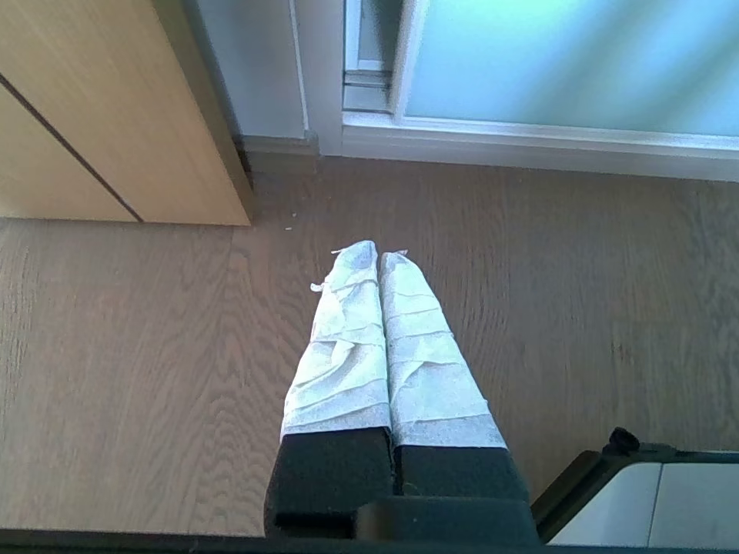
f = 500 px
lens-to-spot at pixel column 482, row 121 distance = 72.1 cm
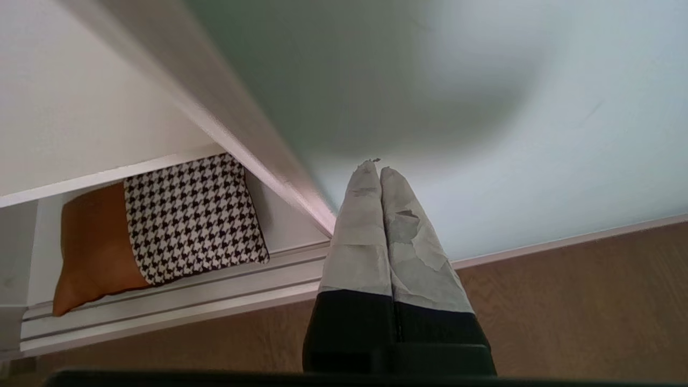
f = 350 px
lens-to-spot at pixel column 109, row 359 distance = 78.1 cm
